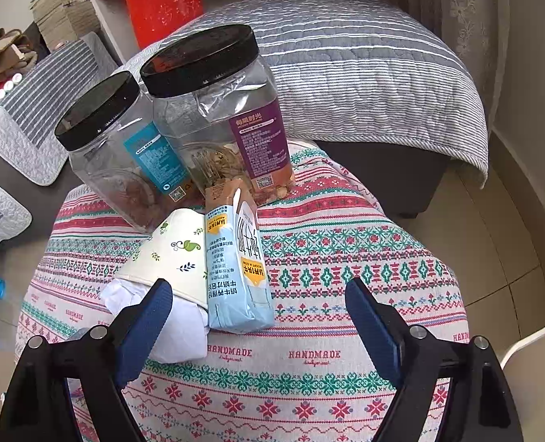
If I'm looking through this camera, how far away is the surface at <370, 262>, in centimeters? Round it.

Its depth is about 20 cm.

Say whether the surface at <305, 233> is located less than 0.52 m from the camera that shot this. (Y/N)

Y

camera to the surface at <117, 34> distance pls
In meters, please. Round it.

Maybe 0.54 m.

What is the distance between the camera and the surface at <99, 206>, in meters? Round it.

About 0.30 m.

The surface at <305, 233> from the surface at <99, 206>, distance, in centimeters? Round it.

29 cm

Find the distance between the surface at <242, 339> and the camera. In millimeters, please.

Roughly 191 mm from the viewpoint.

